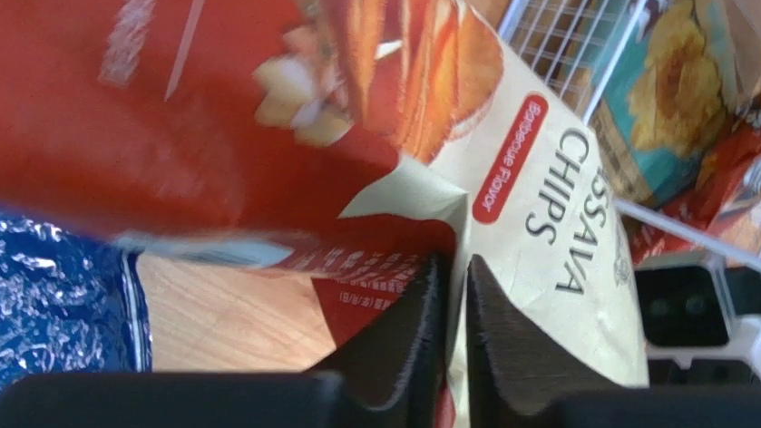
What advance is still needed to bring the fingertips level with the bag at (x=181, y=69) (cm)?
0.7
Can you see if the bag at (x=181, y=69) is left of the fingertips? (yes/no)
yes
